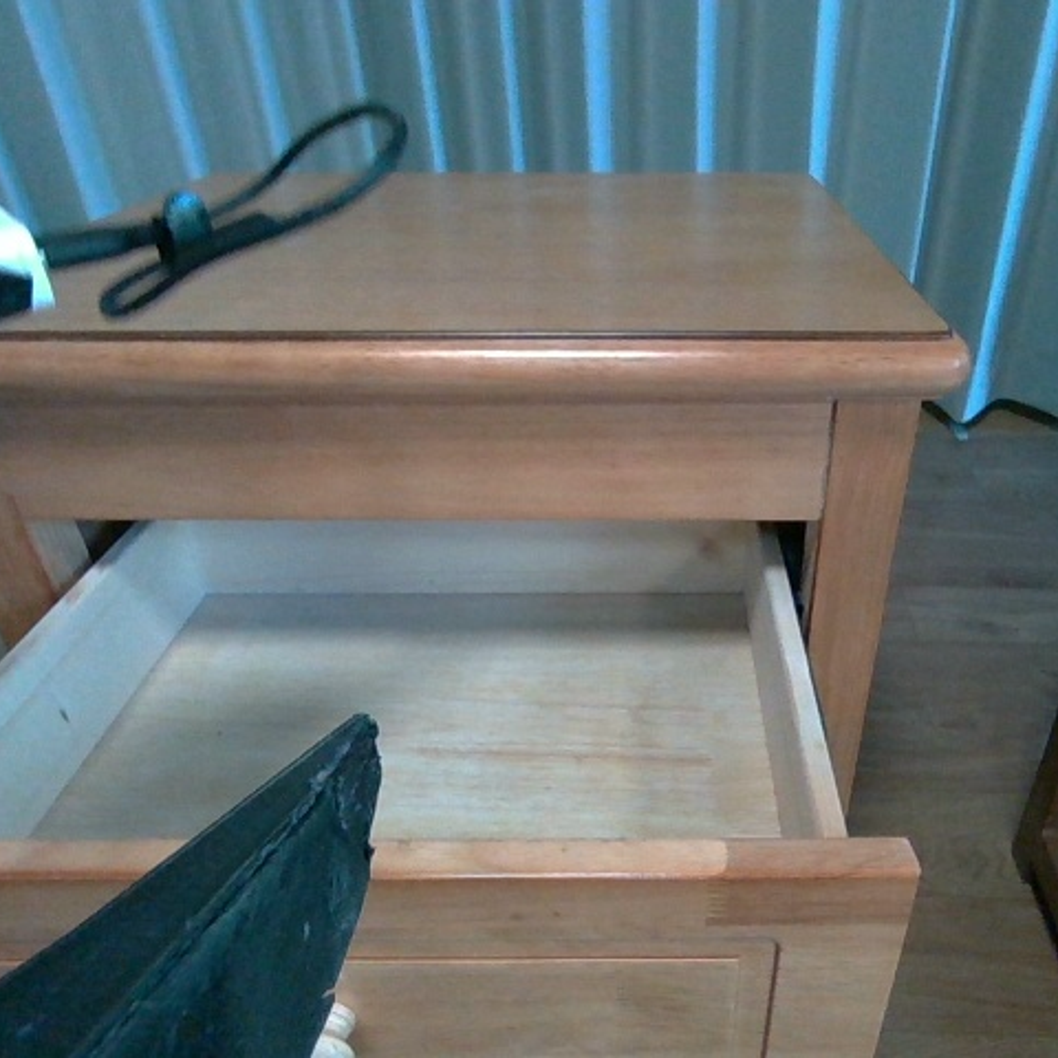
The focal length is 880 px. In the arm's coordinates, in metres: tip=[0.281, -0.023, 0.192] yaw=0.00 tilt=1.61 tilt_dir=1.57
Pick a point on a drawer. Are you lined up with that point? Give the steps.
Drawer: pixel (618, 869)
Where the gripper would land, going straight down: below the image
Error right in the image: about -0.021 m
Error up in the image: about 0.100 m
Image right, in the arm's axes = (cos(yaw), sin(yaw)) = (cos(0.00), sin(0.00)) = (1.000, 0.000)
Image up, in the arm's axes = (-sin(yaw), cos(yaw)) = (0.000, 1.000)
Move = error right * image right + error up * image up = -0.021 * (1.000, 0.000) + 0.100 * (0.000, 1.000) = (-0.021, 0.100) m
New position = tip + move = (0.281, -0.023) + (-0.021, 0.100) = (0.260, 0.077) m
Length of the move = sqrt((-0.021)^2 + 0.100^2) = 0.102 m
Lined up (within 0.02 m)? 0.102 >= 0.02, so no
